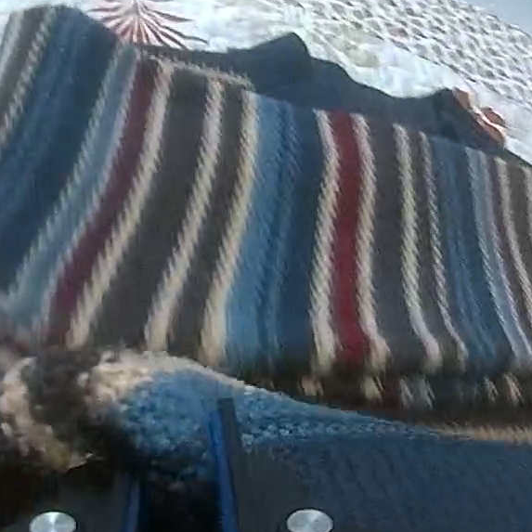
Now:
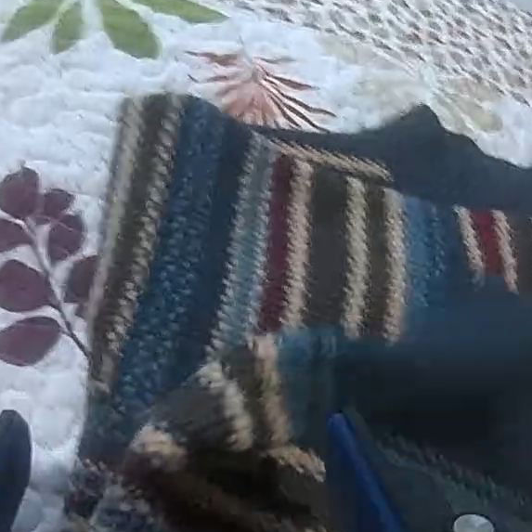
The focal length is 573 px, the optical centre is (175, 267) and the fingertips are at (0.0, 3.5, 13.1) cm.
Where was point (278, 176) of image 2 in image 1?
[142, 74]
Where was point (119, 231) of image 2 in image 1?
out of view
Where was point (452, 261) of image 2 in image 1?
[306, 148]
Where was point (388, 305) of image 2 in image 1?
[239, 177]
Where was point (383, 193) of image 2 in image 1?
[242, 94]
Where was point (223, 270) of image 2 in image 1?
[81, 138]
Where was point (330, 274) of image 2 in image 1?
[183, 148]
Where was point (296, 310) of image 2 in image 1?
[148, 172]
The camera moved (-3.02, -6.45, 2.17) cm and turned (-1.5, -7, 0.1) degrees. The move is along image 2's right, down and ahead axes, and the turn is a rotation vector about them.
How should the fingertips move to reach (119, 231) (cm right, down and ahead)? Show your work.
Same point in image 1: out of view, so can't triangulate
Estimated depth ~ 23.1 cm
Right of the camera = (x - centre x) * depth / focal length = (119 - 175) * 23.1 / 573 = -2.3 cm
Down from the camera = (y - centre y) * depth / focal length = (231 - 267) * 23.1 / 573 = -1.5 cm
Offset = (right, down, depth) - fingertips = (-2.3, -1.5, 23.1) - (0.0, 3.5, 13.1) = (-2.3, -5.0, 10.0) cm
Between the fingers? no
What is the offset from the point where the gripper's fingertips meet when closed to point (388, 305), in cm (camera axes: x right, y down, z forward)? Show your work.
Same point in image 1: (239, 177)
Lens distortion: significant, but it mostly cancels in the depth
Corrected for the turn = (239, 177) rotated by (1.5, 7, -0.1) degrees = (312, 159)
Disparity in y = 159 - 305 = -146 px
Pixels from centre = 159 - 267 = -108 px
Depth = (focal length * move down - pixels from centre * move ahead) / disparity = (573 * (-6.45) - (-108) * 2.17) / (-146) = (-3695.85 - (-234.36)) / (-146) = -3461.49 / (-146) = 23.7 cm
Right of the camera ~ 9.3 cm
Down from the camera ~ 1.7 cm
Offset = (right, down, depth) - fingertips = (9.3, 1.7, 23.7) - (0.0, 3.5, 13.1) = (9.3, -1.8, 10.6) cm
Between the fingers? no
